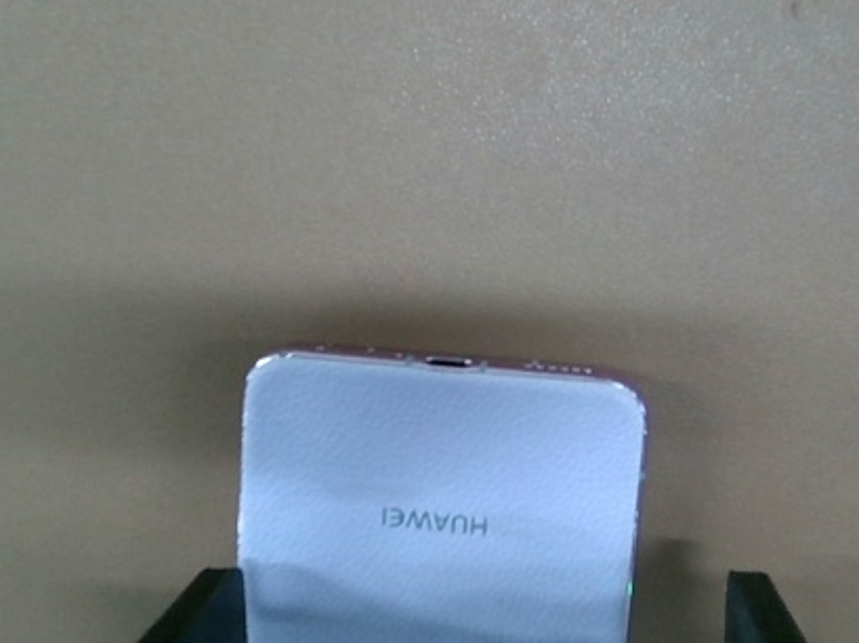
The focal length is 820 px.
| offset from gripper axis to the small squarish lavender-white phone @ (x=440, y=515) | Left 0.8 cm / up 2.1 cm |
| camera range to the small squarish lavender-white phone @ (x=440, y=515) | 14.9 cm |
